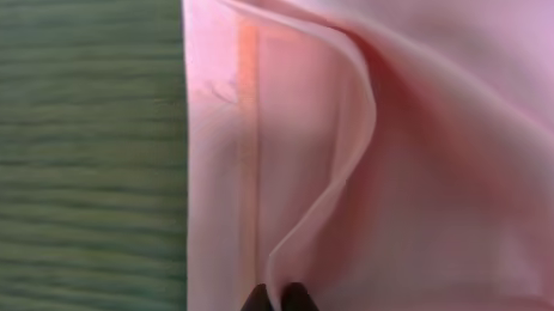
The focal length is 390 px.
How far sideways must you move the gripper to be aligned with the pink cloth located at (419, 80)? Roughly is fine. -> Right 0.04 meters
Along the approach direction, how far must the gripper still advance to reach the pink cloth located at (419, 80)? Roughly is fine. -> Roughly 0.02 meters
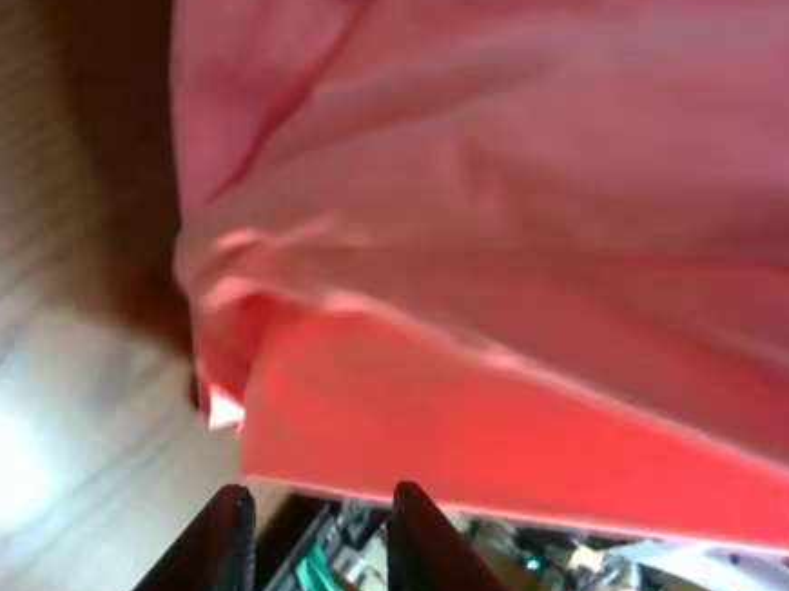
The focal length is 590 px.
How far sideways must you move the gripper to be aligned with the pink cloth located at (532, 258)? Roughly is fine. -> Right 0.06 meters
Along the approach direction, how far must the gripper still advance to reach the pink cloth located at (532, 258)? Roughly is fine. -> Roughly 0.07 meters
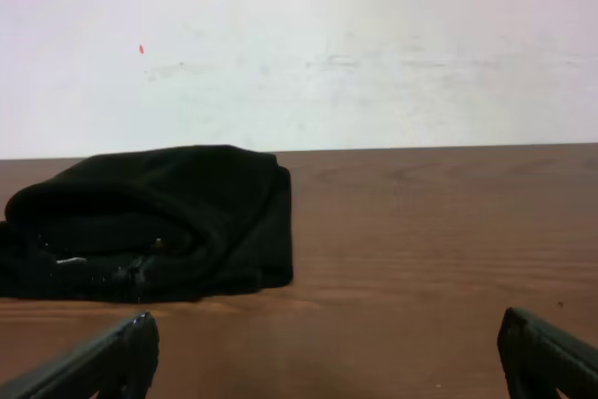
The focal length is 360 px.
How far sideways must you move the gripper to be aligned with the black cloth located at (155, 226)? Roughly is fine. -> Left 0.15 meters
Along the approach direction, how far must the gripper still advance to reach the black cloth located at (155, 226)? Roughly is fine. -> Roughly 0.22 meters
